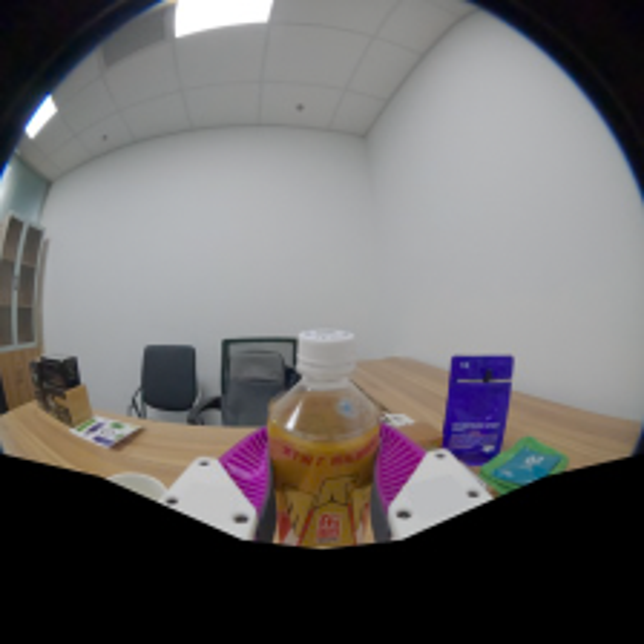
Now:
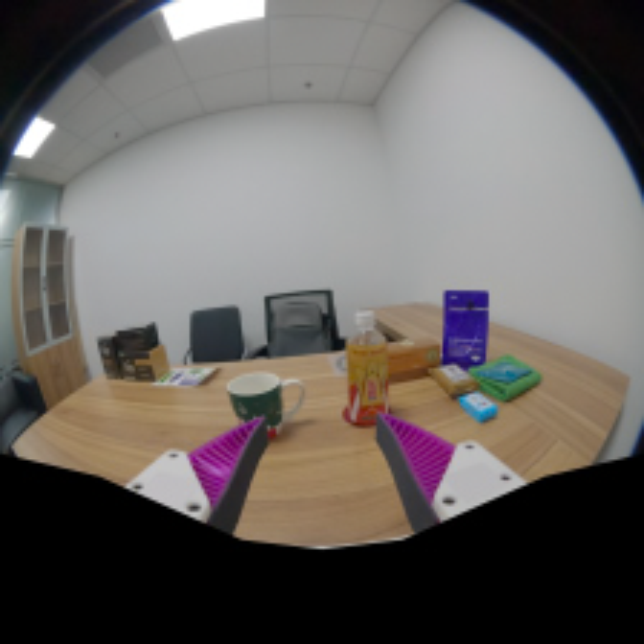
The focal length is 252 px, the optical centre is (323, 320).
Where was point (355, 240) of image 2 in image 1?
[331, 283]
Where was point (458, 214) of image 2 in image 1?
[453, 256]
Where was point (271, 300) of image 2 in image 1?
[230, 344]
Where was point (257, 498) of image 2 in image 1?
out of view
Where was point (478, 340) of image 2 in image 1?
[494, 424]
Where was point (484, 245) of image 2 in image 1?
[483, 292]
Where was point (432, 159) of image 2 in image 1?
[425, 193]
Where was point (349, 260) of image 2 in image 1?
[322, 306]
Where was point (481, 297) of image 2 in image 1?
[503, 364]
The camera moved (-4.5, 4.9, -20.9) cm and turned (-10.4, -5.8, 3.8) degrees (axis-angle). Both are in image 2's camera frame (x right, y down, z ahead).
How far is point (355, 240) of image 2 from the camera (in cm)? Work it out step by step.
Same point in image 1: (331, 283)
Lens distortion: small
Without the rotation = (331, 283) rotated by (10.4, 5.8, -3.8) degrees = (354, 233)
Parallax in y = 233 - 240 = -7 px, too small to triangulate
Depth by eye ~ 181.3 cm
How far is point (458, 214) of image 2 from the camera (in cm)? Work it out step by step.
Same point in image 1: (453, 256)
Lens distortion: too large to triangulate
Depth by eye ~ 106.2 cm
